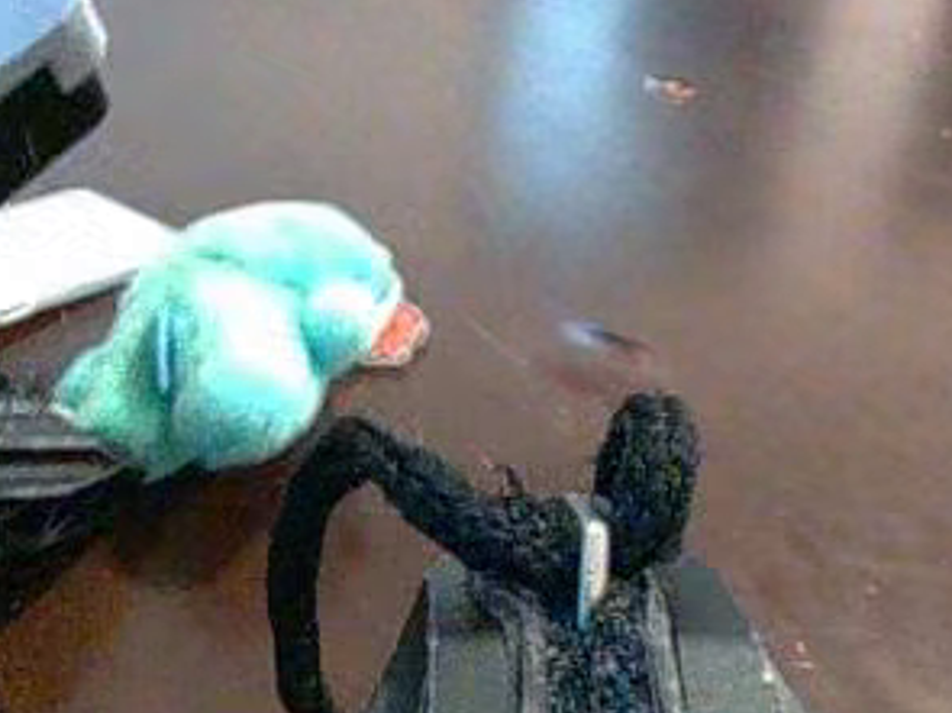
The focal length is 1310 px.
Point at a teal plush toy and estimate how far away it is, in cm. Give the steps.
Pixel: (269, 298)
Endpoints: (146, 269), (322, 405)
Size in pixels = sqrt((322 - 146)**2 + (405 - 269)**2) = 222 px
Physical size ~ 5.1 cm
Distance from the camera = focal length * physical size / size in pixels = 1310 * 5.1 / 222 = 30.1 cm
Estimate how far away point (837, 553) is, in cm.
30.4
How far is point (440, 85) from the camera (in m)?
0.540
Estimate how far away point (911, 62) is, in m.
0.617
